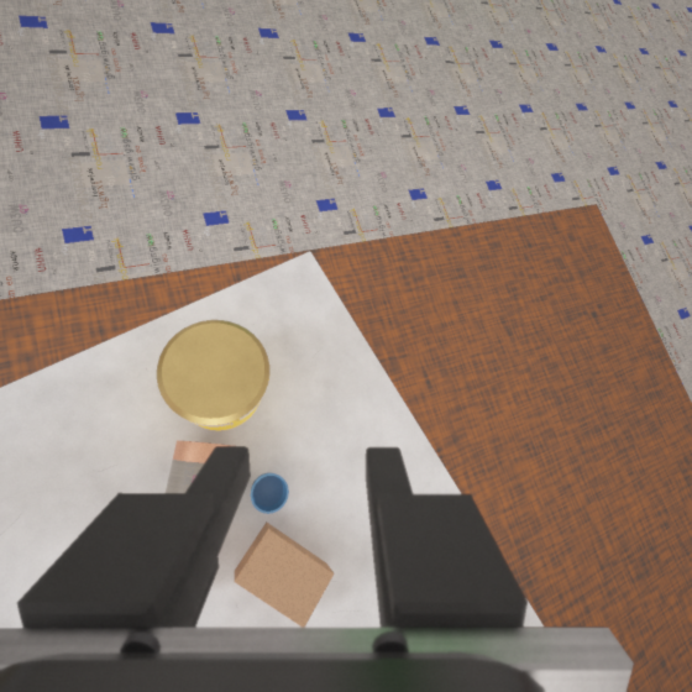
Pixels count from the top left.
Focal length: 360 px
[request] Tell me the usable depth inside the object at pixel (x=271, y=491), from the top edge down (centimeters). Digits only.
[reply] 2.0
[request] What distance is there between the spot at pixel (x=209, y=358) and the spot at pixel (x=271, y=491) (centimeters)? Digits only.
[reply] 15.6
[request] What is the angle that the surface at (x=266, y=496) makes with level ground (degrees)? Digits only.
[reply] 0
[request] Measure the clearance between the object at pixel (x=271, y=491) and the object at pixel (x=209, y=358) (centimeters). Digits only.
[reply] 4.9
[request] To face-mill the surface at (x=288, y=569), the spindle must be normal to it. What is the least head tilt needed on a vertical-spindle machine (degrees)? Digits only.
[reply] 0
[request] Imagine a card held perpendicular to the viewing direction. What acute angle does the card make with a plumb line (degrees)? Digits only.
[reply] 68
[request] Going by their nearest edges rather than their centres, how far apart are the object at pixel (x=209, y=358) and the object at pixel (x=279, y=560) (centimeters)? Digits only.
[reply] 9.0
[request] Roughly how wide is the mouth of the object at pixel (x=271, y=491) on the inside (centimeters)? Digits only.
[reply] 2.9
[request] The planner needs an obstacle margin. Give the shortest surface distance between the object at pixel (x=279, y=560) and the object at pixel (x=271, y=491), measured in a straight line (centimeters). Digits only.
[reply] 1.0
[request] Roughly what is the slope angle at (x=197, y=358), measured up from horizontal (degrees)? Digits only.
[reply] 0
